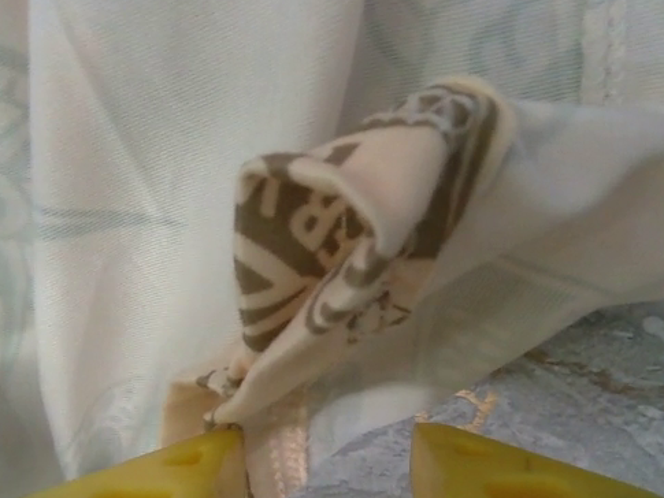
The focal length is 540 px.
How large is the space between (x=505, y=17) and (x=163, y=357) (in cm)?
9.3

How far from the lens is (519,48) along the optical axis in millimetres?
82

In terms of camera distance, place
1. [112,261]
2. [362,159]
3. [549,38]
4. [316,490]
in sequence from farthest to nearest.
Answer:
[316,490], [112,261], [549,38], [362,159]

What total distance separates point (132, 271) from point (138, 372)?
0.024m

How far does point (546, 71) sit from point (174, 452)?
0.081m

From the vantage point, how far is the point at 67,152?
9.8cm

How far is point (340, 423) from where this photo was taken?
10.8 cm

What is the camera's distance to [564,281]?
0.087 meters

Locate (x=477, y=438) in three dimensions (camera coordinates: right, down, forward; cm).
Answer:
(2.3, 3.0, 8.4)

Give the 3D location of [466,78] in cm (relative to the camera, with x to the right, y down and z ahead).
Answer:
(2.0, -2.5, 7.8)

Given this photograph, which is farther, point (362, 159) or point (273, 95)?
point (273, 95)

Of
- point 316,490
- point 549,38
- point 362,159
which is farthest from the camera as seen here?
point 316,490

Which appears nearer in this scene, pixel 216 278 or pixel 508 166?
pixel 508 166

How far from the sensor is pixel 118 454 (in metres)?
0.121

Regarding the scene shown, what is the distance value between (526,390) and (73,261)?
0.093 metres

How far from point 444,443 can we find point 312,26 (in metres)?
0.068

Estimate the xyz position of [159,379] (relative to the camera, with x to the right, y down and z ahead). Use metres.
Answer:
(-0.038, 0.029, 0.116)

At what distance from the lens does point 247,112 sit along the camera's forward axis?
0.308ft

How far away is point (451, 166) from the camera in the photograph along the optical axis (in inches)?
2.52

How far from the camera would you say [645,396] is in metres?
0.097

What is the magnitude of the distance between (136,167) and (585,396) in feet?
0.312

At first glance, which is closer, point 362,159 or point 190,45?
point 362,159

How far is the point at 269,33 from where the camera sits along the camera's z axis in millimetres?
88
